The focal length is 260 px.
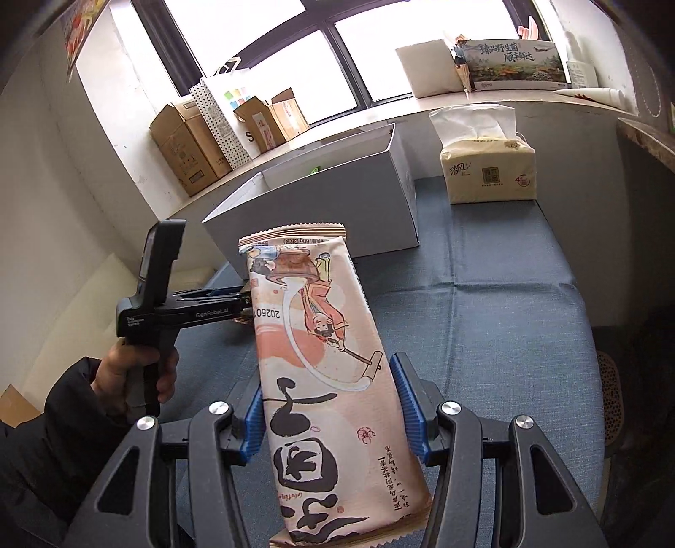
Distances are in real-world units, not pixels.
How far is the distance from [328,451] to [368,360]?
3.9 centimetres

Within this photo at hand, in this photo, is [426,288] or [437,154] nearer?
[426,288]

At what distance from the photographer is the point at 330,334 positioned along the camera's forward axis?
0.350ft

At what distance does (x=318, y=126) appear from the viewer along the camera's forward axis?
0.877 metres

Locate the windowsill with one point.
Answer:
[338,127]

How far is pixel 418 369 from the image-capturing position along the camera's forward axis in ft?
0.610

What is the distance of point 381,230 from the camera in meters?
0.291

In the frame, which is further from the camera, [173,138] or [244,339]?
[173,138]

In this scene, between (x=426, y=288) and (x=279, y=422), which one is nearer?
(x=279, y=422)

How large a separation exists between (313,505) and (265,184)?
539 millimetres

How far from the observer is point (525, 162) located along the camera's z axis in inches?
9.06

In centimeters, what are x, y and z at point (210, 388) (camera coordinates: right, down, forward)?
(-14.0, 11.1, 26.0)

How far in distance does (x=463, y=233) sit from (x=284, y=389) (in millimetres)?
277

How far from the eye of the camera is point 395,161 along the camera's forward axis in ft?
0.796

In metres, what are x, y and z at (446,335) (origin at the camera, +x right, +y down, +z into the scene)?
(0.092, 0.035, 0.195)

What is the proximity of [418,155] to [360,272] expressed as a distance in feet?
0.906

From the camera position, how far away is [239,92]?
747 millimetres

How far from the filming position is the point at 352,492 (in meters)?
0.067
